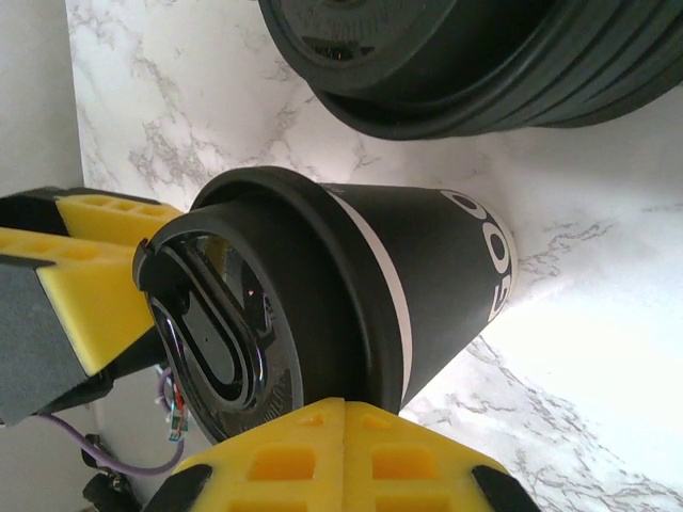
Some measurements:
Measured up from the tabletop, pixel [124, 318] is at 13.2 centimeters.
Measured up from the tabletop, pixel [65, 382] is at 14.9 centimeters.
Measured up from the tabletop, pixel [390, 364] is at 10.2 centimeters.
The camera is 17.1 centimeters above the tabletop.
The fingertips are 11.3 centimeters off the tabletop.
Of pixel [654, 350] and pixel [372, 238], pixel [654, 350] is lower.
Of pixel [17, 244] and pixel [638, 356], pixel [638, 356] is lower.
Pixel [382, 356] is 10.4 centimeters above the tabletop.
